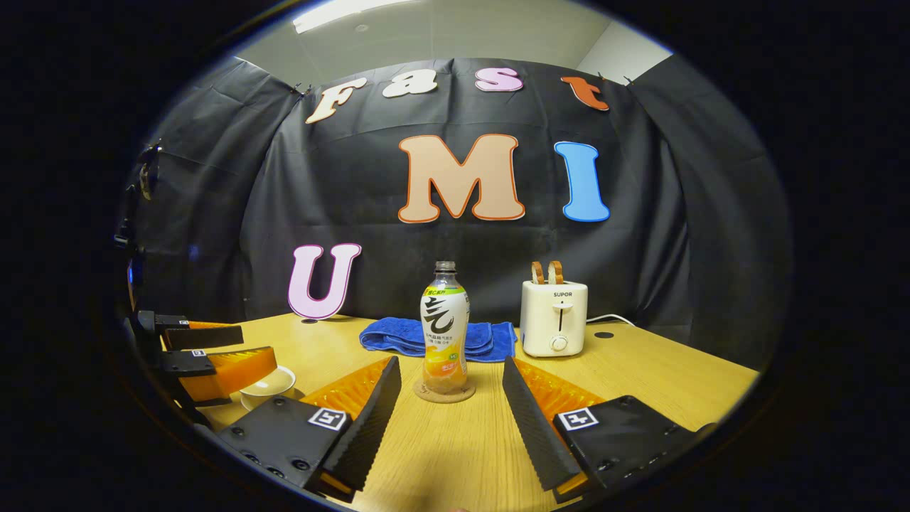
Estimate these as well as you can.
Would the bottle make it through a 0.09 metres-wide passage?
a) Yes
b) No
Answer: a) Yes
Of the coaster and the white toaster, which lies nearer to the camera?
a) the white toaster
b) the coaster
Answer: b) the coaster
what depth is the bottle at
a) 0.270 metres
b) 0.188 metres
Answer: a) 0.270 metres
